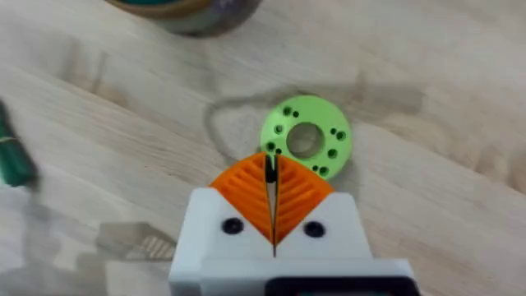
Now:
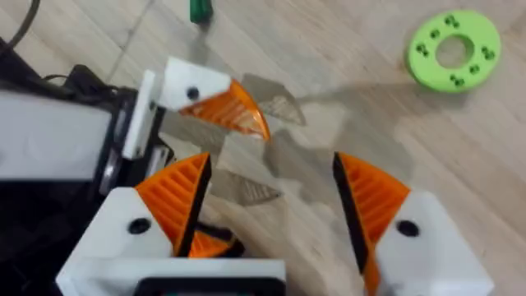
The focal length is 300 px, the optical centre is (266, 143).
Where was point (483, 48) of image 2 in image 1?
[332, 130]
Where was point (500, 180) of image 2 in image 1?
[409, 248]
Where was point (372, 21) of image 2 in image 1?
[216, 129]
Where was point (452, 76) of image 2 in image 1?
[314, 166]
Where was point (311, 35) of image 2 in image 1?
[157, 162]
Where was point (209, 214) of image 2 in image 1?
out of view
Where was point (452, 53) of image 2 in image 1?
[307, 138]
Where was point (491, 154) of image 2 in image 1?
[388, 225]
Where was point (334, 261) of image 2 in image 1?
out of view
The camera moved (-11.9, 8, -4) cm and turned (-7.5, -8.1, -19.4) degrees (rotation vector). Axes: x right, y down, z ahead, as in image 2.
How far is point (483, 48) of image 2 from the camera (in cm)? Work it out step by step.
Same point in image 1: (332, 130)
Lens distortion: small
Corrected for the turn = (332, 130) rotated by (7.5, 8.1, 19.4) degrees = (386, 121)
Disparity in x = 386 - 483 = -97 px
Pixels from centre = 386 - 266 = 120 px
Depth = (focal length * move right - pixels from centre * move ahead) / disparity = (300 * (-11.9) - 120 * (-4)) / (-97) = (-3570 - (-480)) / (-97) = -3090 / (-97) = 31.9 cm
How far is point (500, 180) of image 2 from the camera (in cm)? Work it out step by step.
Same point in image 1: (409, 248)
Lens distortion: small
Corrected for the turn = (409, 248) rotated by (7.5, 8.1, 19.4) degrees = (417, 261)
Disparity in x = 417 - 500 = -83 px
Pixels from centre = 417 - 266 = 151 px
Depth = (focal length * move right - pixels from centre * move ahead) / disparity = (300 * (-11.9) - 151 * (-4)) / (-83) = (-3570 - (-604)) / (-83) = -2966 / (-83) = 35.7 cm
